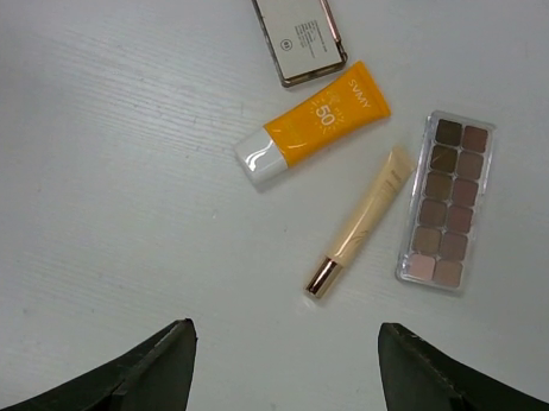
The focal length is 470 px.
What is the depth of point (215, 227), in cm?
34.2
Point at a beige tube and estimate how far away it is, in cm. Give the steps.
Position in the image: (396, 172)
Edges: (314, 297), (406, 153)
Size in the image = sqrt((406 - 314)**2 + (297 - 153)**2) = 171 px
Real size ~ 12.5 cm
Distance = focal length * real size / size in the image = 470 * 12.5 / 171 = 34.4 cm
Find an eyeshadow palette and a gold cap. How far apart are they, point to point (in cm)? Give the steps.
Eyeshadow palette: pixel (456, 155), depth ~ 34.8 cm
Gold cap: pixel (329, 269), depth ~ 33.2 cm
Offset in the image plane ~ 12.9 cm
Depth offset = 34.8 - 33.2 = 1.6 cm
Total distance = sqrt(offset in the image plane**2 + depth offset**2) = sqrt(12.9**2 + 1.6**2) = 13.0 cm
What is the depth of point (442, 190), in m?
0.347
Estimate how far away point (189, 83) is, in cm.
34.4
